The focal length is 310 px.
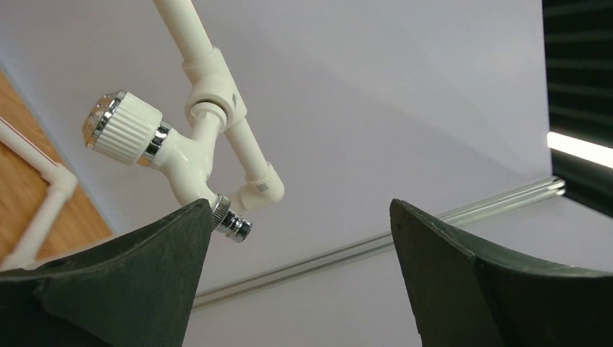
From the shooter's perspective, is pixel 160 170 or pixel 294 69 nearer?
pixel 160 170

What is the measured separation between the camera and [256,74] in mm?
568

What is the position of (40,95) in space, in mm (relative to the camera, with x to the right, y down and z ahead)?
(-476, -139, 545)

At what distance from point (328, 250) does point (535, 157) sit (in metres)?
0.494

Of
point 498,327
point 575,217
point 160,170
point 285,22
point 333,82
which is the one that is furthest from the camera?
point 575,217

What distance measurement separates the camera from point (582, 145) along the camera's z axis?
1732 millimetres

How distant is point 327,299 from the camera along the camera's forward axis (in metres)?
0.630

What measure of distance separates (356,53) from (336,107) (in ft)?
0.339

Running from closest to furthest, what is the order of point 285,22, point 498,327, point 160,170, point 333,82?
point 498,327 < point 160,170 < point 285,22 < point 333,82

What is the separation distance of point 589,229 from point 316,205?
1.733ft

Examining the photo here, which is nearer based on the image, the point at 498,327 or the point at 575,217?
the point at 498,327

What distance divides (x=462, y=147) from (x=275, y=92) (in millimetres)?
401

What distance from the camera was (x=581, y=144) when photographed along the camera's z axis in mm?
1737

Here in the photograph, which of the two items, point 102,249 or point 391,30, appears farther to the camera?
point 391,30

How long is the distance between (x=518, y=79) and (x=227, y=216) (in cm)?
66.0

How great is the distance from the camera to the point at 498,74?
1.959 ft

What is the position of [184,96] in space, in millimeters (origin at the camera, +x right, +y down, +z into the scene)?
(-226, -143, 571)

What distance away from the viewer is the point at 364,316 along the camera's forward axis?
56.8cm

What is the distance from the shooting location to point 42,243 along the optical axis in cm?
44.9

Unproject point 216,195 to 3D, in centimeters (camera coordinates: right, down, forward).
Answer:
(-5.4, 1.3, 18.3)

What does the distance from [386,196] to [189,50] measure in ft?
1.760

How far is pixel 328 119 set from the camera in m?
0.608

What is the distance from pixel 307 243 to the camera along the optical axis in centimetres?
70.8
